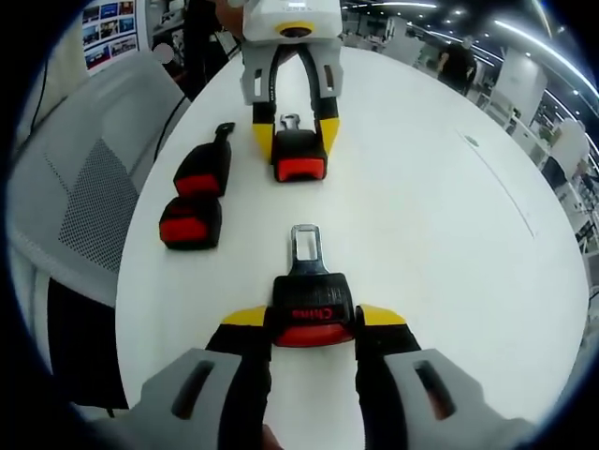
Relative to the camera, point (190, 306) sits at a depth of 126 mm.
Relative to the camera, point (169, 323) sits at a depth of 115 mm.
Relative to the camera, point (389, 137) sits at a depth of 262 mm.
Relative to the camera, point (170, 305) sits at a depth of 124 mm.
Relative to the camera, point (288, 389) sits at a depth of 99 mm.
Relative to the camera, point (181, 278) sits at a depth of 137 mm.
